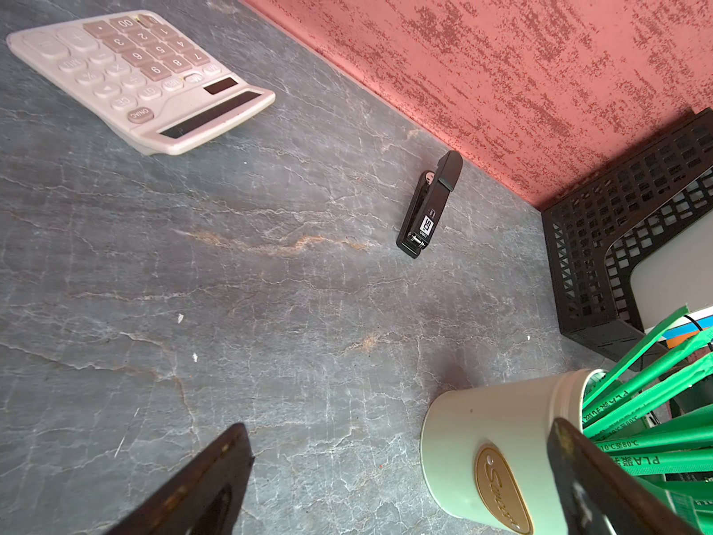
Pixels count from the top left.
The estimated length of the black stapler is 14.6 cm.
